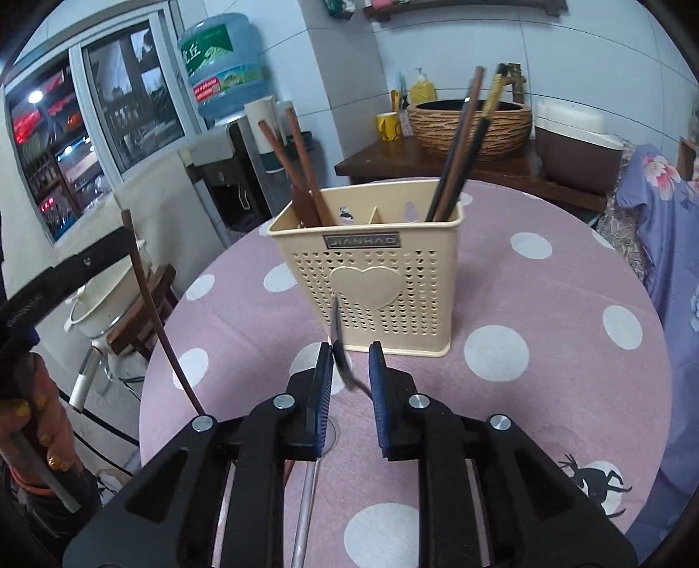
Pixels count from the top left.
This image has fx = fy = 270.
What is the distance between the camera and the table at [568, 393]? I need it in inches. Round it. 7 in
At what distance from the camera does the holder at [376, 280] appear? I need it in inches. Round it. 8 in
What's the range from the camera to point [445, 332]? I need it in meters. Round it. 0.23 m
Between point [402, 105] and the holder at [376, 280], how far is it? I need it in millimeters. 1022 mm
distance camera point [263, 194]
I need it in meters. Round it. 0.82 m
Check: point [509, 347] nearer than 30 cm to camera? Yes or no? Yes
